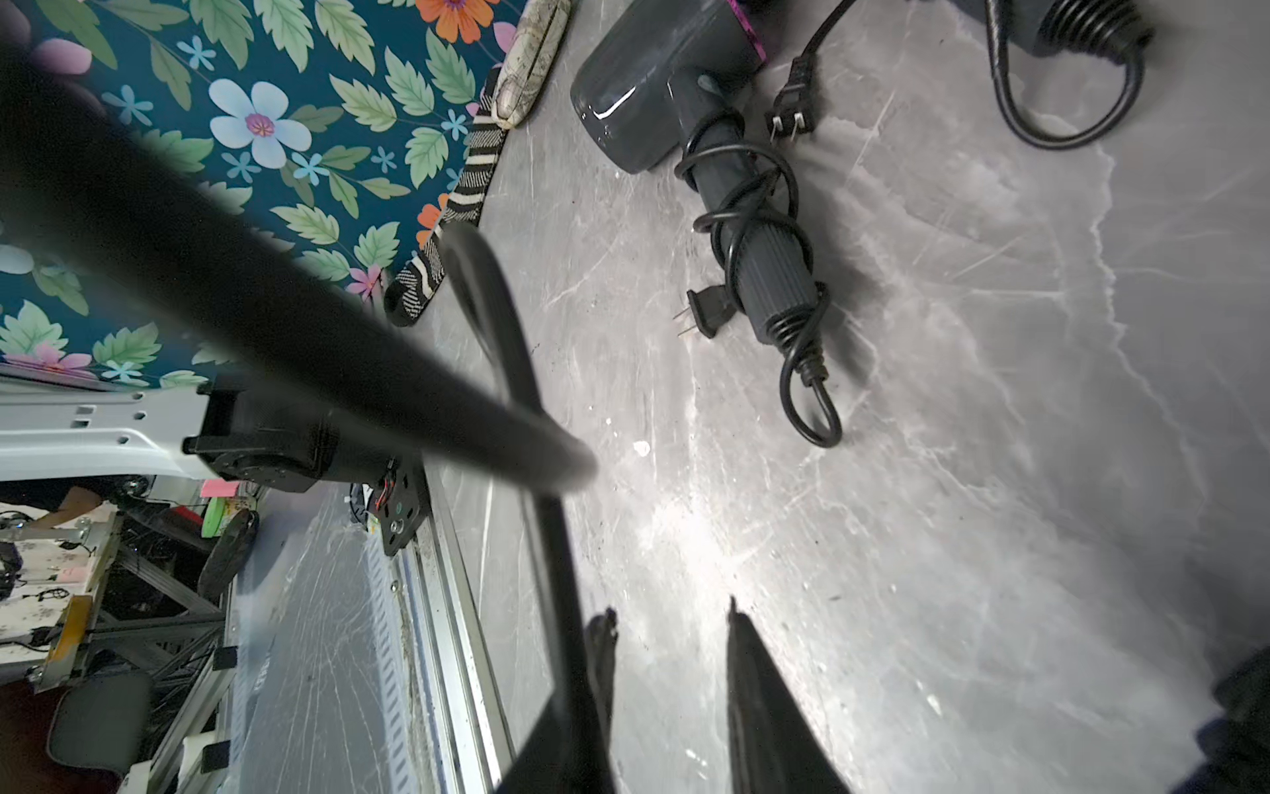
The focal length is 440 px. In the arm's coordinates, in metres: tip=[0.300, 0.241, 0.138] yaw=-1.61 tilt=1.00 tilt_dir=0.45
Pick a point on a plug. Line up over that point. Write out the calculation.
Plug: pixel (712, 307)
Going straight down, the gripper lands at: (834, 608)
Offset right in the picture: about -0.043 m
Offset up in the picture: about 0.144 m
Picture right, in the arm's axes = (cos(yaw), sin(yaw)) = (cos(-1.61), sin(-1.61)) = (-0.039, -0.999)
Picture up, in the arm's axes = (-sin(yaw), cos(yaw)) = (0.999, -0.039)
Move = offset right * picture right + offset up * picture up = -0.043 * (-0.039, -0.999) + 0.144 * (0.999, -0.039) = (0.146, 0.037) m
Target = tip + move = (0.300, 0.241) + (0.146, 0.037) = (0.446, 0.278) m
Distance to move = sqrt(0.146^2 + 0.037^2) = 0.151 m
Lined up to begin with (within 0.02 m)? 0.151 >= 0.02, so no
